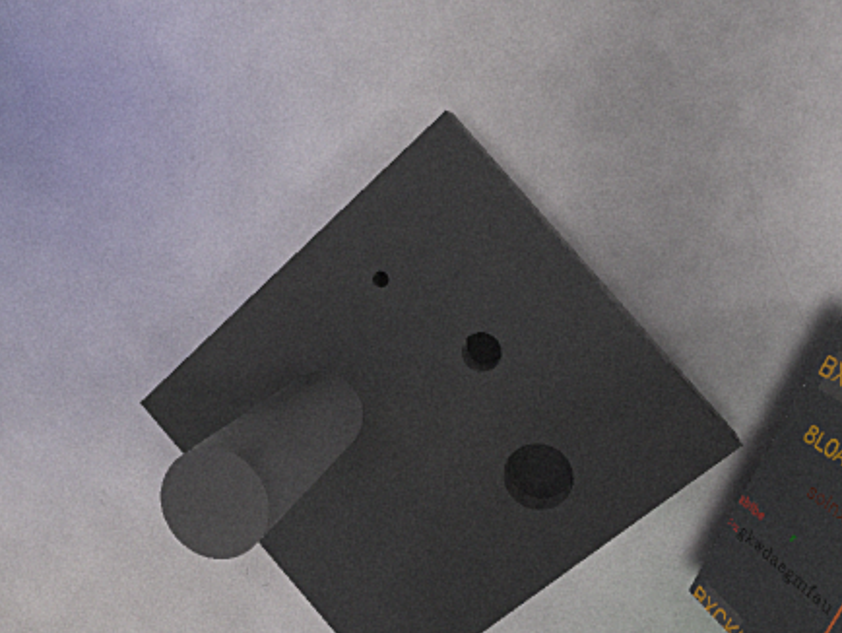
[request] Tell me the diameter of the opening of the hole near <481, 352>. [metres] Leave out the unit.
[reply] 0.010
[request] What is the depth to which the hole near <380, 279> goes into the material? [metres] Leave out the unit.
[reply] 0.008
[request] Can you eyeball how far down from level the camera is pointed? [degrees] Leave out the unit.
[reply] 76
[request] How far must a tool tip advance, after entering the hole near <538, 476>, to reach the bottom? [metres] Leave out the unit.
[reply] 0.009
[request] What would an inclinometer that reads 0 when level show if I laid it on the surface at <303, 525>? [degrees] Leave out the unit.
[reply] 0
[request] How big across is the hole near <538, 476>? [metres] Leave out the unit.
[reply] 0.017
